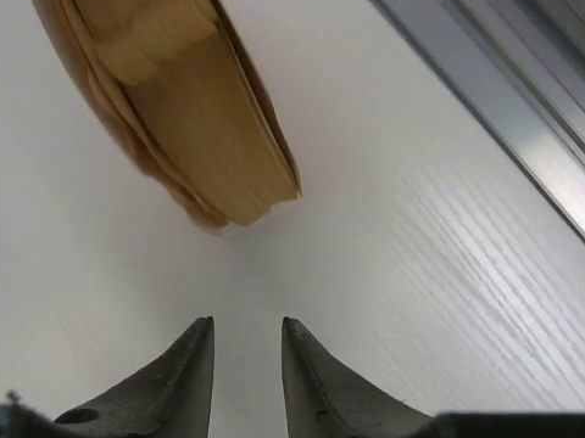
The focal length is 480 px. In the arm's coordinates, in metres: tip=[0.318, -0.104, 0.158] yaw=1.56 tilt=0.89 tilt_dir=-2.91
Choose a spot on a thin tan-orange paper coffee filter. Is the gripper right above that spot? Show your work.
Thin tan-orange paper coffee filter: pixel (174, 97)
Going straight down, the gripper lands at: (318, 295)
Offset right in the image ~ -0.041 m
Offset up in the image ~ 0.088 m
Image right, in the arm's axes = (cos(yaw), sin(yaw)) = (cos(1.56), sin(1.56)) = (0.011, 1.000)
Image up, in the arm's axes = (-sin(yaw), cos(yaw)) = (-1.000, 0.011)
Move = offset right * image right + offset up * image up = -0.041 * (0.011, 1.000) + 0.088 * (-1.000, 0.011) = (-0.088, -0.040) m
New position = tip + move = (0.318, -0.104) + (-0.088, -0.040) = (0.230, -0.144) m
Length of the move = sqrt((-0.088)**2 + (-0.040)**2) = 0.097 m
Lined up (within 0.02 m)? 0.097 >= 0.02, so no
